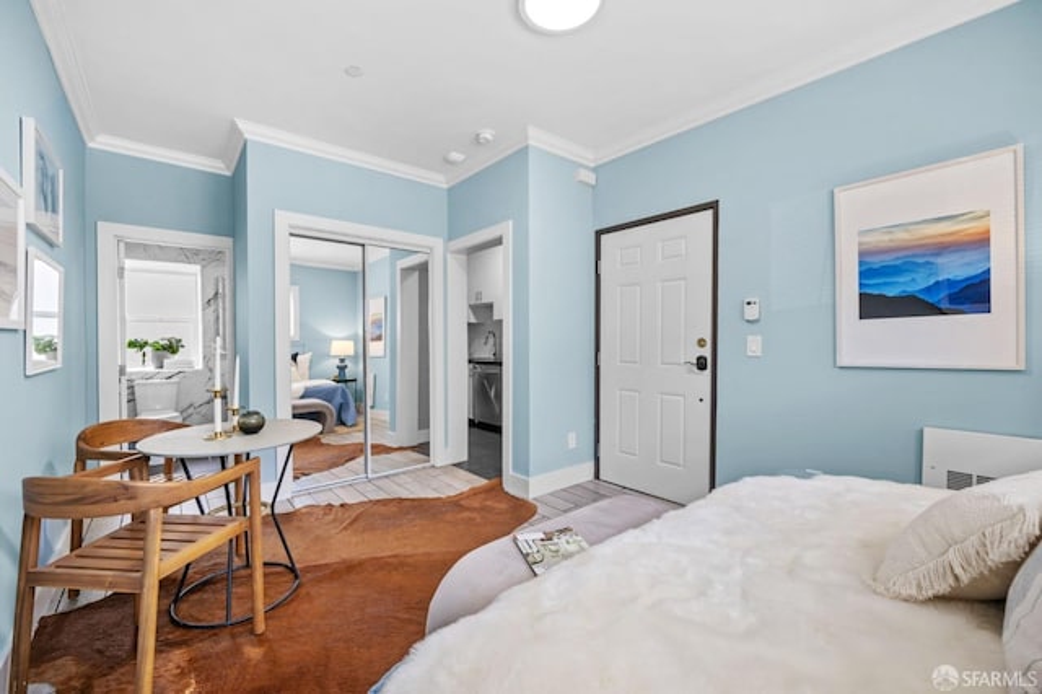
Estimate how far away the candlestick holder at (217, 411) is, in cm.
201.8
